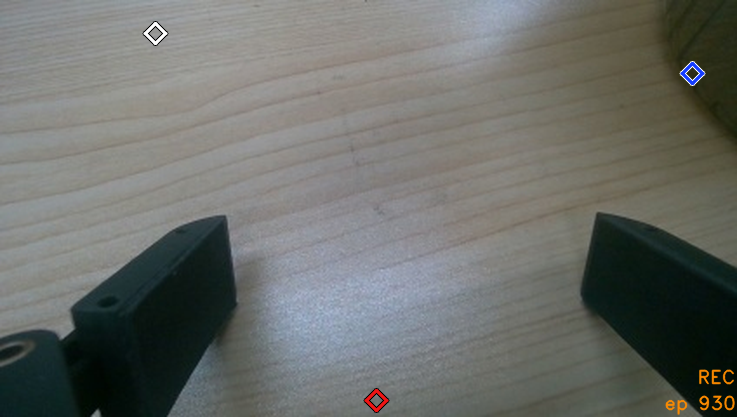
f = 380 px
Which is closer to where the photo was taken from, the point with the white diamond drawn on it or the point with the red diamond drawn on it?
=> The point with the red diamond drawn on it
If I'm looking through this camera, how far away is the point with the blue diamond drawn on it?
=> 12.8 centimetres
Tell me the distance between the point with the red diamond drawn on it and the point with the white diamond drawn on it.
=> 15.0 centimetres
